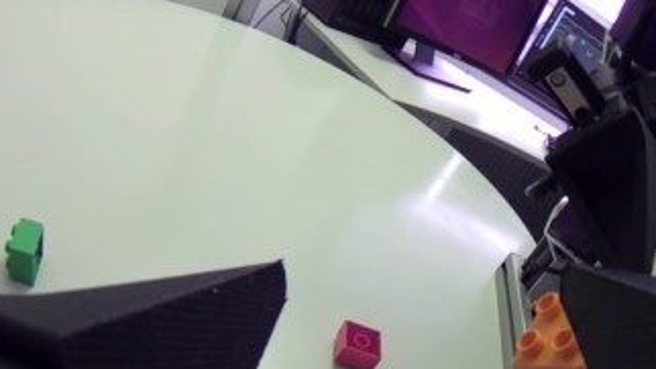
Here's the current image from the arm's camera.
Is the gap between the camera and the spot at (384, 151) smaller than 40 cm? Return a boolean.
false
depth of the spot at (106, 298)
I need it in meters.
about 0.067 m
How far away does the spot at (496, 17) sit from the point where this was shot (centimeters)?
about 145.4 cm
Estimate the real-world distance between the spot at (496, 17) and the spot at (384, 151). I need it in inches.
about 39.0 in
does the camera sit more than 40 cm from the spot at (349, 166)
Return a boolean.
true
